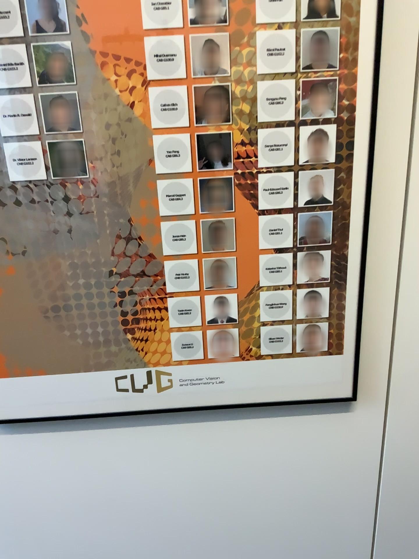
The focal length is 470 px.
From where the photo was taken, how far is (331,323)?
110cm

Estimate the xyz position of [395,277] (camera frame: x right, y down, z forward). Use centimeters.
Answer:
(44, 1, 109)

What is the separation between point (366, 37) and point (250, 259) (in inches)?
19.5

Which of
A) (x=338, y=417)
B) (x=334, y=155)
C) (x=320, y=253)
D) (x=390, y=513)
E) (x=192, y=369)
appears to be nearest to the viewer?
(x=334, y=155)

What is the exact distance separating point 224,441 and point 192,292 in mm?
434

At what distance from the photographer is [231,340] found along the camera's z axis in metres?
1.10

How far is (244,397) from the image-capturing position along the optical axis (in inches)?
45.6

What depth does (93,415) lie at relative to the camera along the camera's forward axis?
1.16m

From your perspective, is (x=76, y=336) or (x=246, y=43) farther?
(x=76, y=336)

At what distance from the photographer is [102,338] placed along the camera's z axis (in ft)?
3.56

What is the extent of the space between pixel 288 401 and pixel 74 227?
2.20ft

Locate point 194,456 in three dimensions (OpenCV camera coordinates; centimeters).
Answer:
(-4, 48, 123)

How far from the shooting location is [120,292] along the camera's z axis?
41.3 inches

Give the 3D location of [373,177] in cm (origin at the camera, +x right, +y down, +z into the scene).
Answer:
(36, -21, 101)

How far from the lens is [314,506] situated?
1.30 meters

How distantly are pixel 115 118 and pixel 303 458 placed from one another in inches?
38.3

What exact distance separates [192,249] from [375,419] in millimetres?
671

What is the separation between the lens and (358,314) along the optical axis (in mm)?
1111

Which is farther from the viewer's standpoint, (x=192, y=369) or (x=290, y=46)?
(x=192, y=369)

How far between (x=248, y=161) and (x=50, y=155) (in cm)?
41

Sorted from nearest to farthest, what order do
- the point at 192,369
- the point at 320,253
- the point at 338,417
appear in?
the point at 320,253
the point at 192,369
the point at 338,417

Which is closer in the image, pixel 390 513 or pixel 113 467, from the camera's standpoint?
pixel 113 467

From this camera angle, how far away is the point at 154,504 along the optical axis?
1.28m
